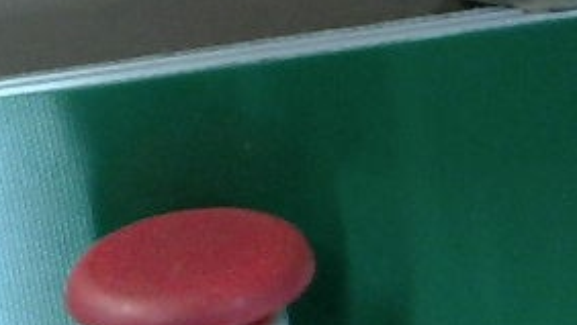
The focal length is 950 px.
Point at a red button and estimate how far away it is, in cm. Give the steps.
Location: (185, 276)
Endpoints: (70, 279), (309, 279)
Size in the image = 309 − 70 = 239 px
Physical size ≈ 3.8 cm
Distance = focal length × physical size / size in the image = 950 × 3.8 / 239 = 15.1 cm
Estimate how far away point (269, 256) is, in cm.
14.8
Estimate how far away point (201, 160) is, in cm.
16.9
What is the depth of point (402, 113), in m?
0.166
